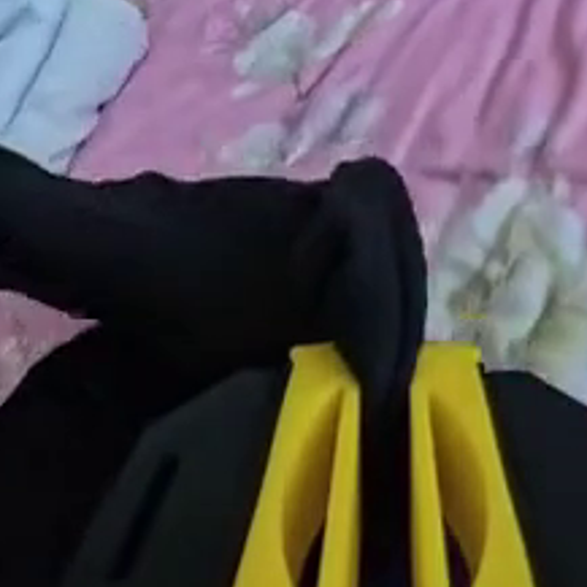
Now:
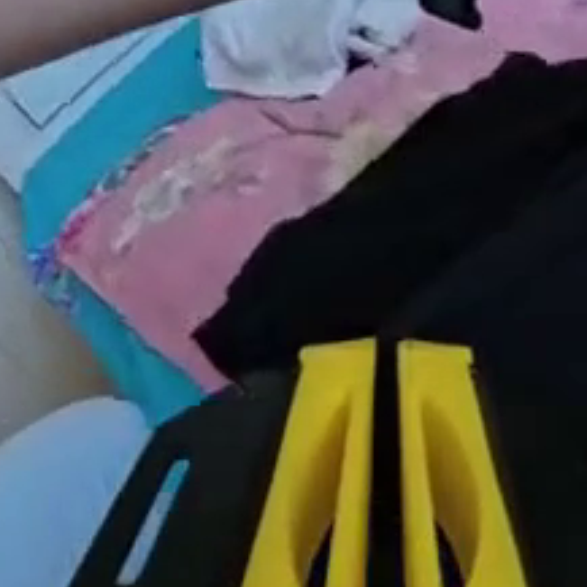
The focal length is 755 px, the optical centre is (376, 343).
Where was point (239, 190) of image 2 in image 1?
out of view
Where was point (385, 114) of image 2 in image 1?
out of view
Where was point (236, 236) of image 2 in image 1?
out of view
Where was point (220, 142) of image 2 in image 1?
out of view
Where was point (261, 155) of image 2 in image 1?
out of view
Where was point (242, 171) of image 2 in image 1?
out of view
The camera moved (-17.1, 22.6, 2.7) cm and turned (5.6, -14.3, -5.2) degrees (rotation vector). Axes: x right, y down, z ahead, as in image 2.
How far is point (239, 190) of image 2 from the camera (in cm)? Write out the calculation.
Match in image 1: out of view, so can't triangulate
Depth ≈ 63.2 cm
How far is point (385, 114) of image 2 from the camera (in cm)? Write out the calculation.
Match in image 1: out of view, so can't triangulate
Depth ≈ 56.6 cm
